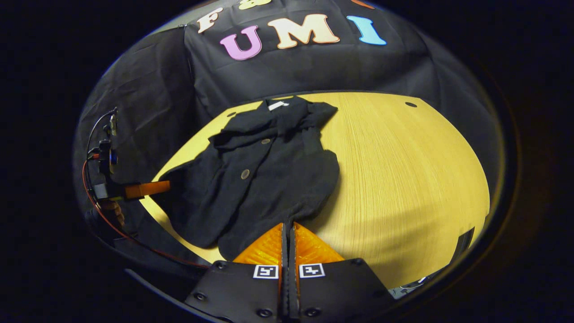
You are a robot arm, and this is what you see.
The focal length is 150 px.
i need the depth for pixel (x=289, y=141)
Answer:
about 31.4 centimetres
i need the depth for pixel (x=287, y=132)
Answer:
about 31.3 centimetres
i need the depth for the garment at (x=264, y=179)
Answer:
about 25.5 centimetres
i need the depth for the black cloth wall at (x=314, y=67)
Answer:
about 61.4 centimetres
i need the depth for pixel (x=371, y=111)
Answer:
about 36.4 centimetres
